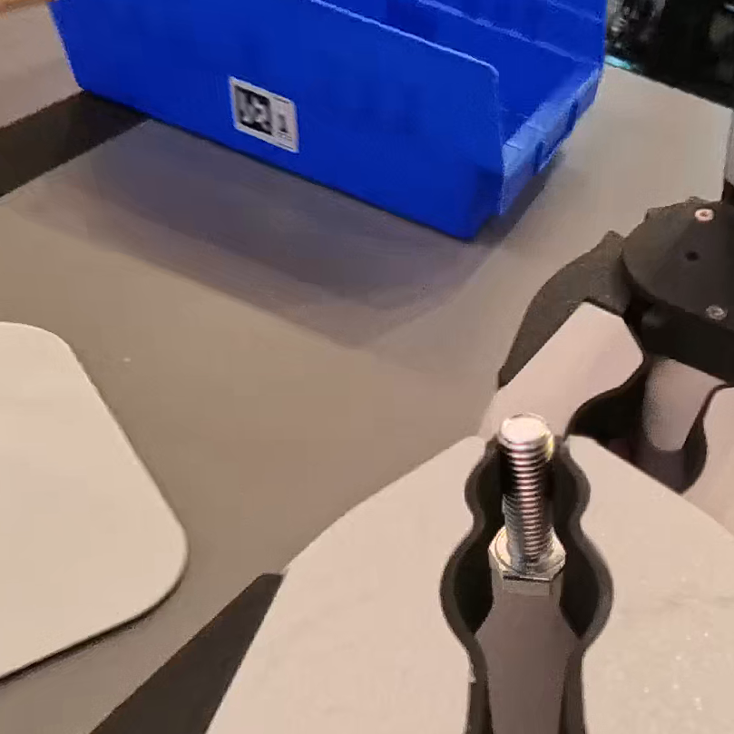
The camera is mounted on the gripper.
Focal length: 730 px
the depth at the spot at (157, 218), in centimetres? Number only.
=> 44.9
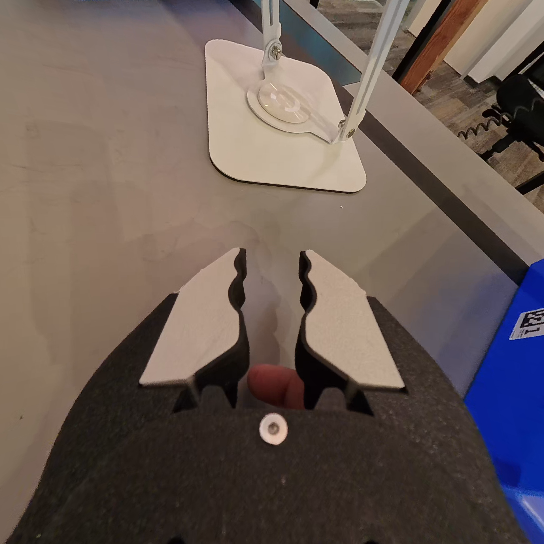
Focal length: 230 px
the depth at the spot at (474, 5), in centimetres? Number only.
=> 155.1
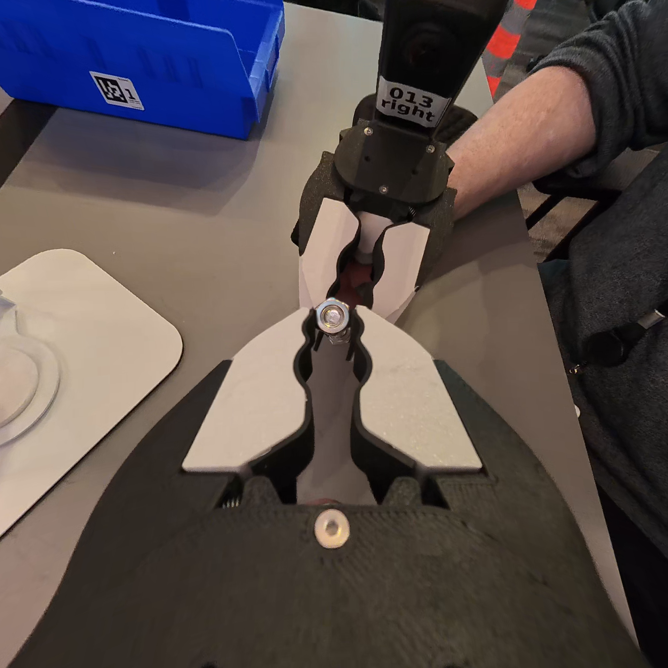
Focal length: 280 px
the depth at the spot at (365, 77), in centimetres? Number only.
=> 42.7
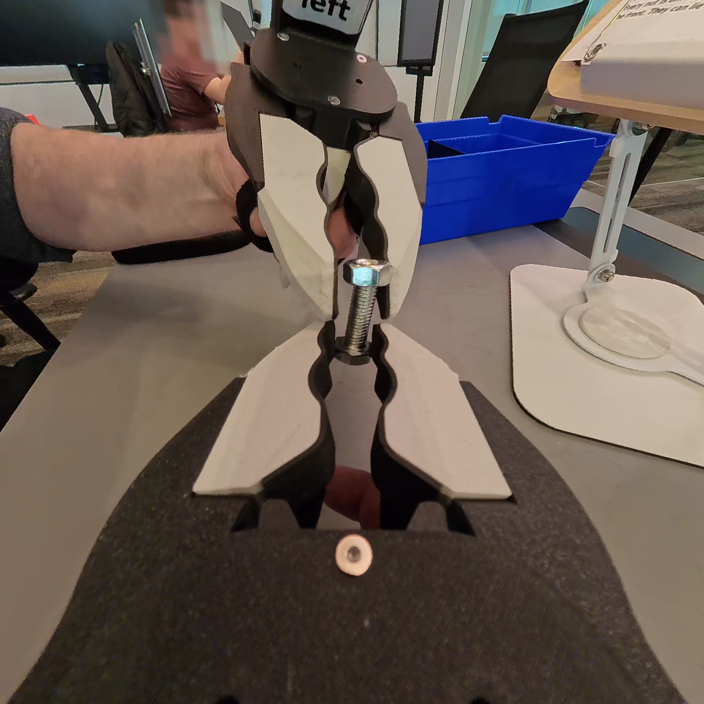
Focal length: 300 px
the depth at the spot at (435, 241), in centimetres? Number only.
=> 39.8
